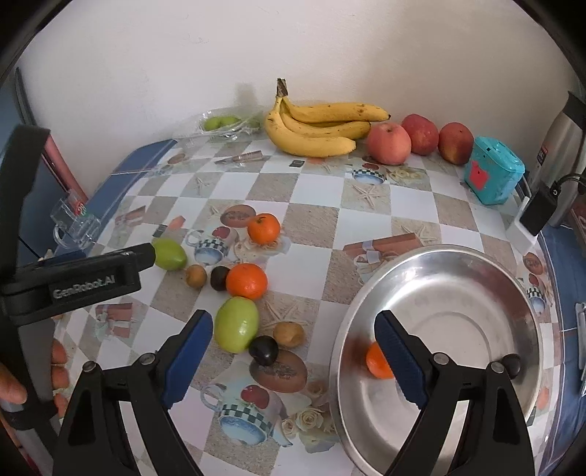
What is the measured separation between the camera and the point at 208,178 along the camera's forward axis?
0.356 m

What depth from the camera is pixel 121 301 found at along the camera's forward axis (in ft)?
0.801

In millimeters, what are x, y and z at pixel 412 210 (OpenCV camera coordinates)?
(156, -53, 258)

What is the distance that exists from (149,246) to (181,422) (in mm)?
172

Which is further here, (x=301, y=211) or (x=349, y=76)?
(x=349, y=76)

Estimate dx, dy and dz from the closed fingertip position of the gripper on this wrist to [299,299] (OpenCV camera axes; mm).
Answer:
(6, 11, 89)

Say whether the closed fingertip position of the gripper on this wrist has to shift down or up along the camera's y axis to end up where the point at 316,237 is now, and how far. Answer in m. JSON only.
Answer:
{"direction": "up", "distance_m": 0.053}

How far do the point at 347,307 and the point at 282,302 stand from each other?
6.4 centimetres

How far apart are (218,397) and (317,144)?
0.359 meters

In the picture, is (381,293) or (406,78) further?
(406,78)

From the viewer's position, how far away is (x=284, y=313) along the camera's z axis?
212mm

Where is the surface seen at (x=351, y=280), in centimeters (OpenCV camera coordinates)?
(6.0, 2.9, 22.1)

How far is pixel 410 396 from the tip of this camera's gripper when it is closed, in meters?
0.080

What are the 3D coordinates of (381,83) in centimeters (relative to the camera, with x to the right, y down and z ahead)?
(17.2, -32.3, 31.7)

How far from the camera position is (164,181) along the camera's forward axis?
1.258 feet

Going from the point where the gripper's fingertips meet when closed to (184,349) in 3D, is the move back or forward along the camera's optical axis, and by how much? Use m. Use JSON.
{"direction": "back", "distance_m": 0.051}

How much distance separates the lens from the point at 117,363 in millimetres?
191

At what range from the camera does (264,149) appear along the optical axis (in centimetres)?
39.3

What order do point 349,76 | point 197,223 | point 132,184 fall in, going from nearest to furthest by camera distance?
point 197,223
point 349,76
point 132,184

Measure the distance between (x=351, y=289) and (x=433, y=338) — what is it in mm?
98

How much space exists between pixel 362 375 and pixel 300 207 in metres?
0.210

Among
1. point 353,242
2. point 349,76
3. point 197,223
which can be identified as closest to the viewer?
point 353,242

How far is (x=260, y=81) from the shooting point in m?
0.377

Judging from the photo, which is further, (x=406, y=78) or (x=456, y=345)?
(x=406, y=78)

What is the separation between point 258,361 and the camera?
0.174 metres

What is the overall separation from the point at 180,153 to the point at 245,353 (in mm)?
477

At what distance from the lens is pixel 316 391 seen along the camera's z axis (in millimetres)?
166
